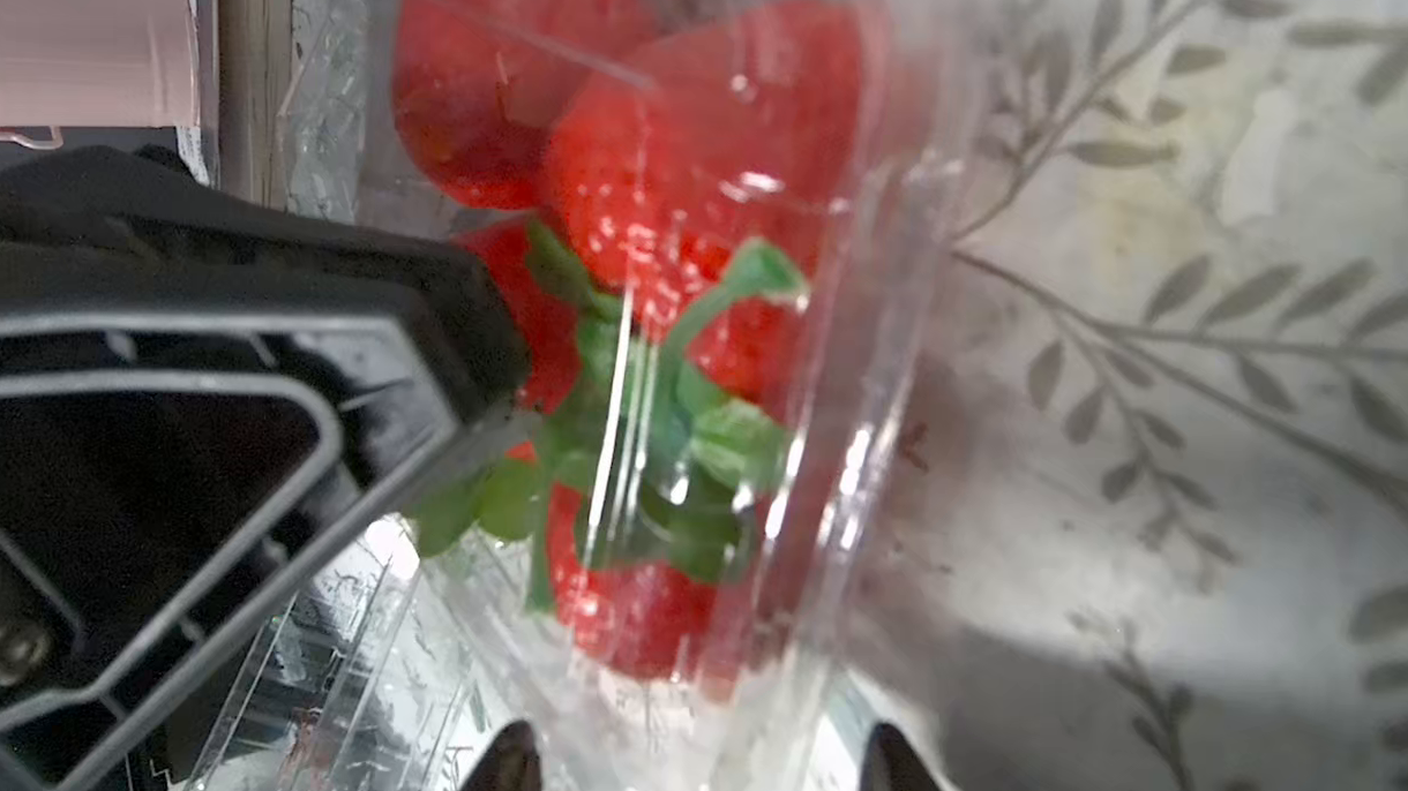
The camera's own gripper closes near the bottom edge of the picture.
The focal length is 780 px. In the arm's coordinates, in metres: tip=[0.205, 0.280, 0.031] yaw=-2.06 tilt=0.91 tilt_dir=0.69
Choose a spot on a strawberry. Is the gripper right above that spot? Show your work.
Strawberry: pixel (648, 172)
Spot straight below the gripper: (827, 700)
Error right in the image ≈ -0.004 m
Error up in the image ≈ 0.067 m
Image right, in the arm's axes = (cos(yaw), sin(yaw)) = (cos(-2.06), sin(-2.06)) = (-0.470, -0.883)
Image up, in the arm's axes = (-sin(yaw), cos(yaw)) = (0.883, -0.470)
Move = error right × image right + error up × image up = -0.004 × (-0.470, -0.883) + 0.067 × (0.883, -0.470) = (0.061, -0.028) m
New position = tip + move = (0.205, 0.280) + (0.061, -0.028) = (0.266, 0.252) m
Length of the move = √(0.061² + (-0.028)²) = 0.067 m
Lined up (within 0.02 m)? 0.067 ≥ 0.02, so no
